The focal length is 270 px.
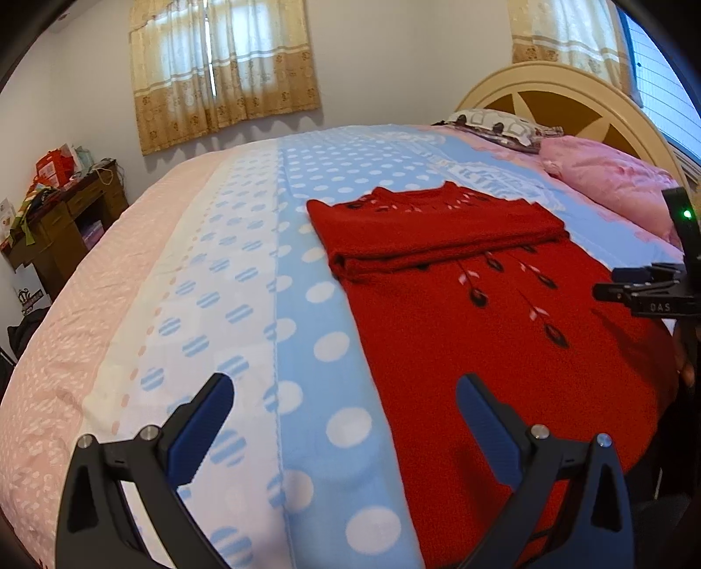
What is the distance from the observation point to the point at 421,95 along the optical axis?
1.804 m

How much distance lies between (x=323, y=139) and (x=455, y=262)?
3.030ft

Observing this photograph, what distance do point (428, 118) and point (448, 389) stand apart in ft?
8.212

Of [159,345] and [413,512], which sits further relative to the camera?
[159,345]

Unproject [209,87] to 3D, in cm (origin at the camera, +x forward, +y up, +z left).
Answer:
(135.5, 159.8, 99.9)

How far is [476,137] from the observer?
0.970 m

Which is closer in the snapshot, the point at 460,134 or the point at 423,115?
the point at 460,134

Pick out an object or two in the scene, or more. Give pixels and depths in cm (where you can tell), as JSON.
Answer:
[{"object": "cream headboard", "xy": [565, 96]}, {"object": "patterned pillow", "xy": [495, 123], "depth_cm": 91.0}, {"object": "cluttered wooden desk", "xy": [66, 210]}]

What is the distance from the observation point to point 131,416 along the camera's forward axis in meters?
0.165

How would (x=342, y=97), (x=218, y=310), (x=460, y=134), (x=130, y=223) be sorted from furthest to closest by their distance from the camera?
(x=342, y=97) → (x=460, y=134) → (x=130, y=223) → (x=218, y=310)

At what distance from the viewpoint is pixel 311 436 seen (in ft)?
0.522

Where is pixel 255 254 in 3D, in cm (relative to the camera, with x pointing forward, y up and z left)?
(35.0, 6.0, 11.9)

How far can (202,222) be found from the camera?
454 millimetres

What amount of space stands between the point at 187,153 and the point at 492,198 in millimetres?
2261

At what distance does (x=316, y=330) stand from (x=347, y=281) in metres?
0.065

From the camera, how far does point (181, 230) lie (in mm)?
442

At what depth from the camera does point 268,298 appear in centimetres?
27.8

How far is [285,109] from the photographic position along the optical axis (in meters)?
1.669
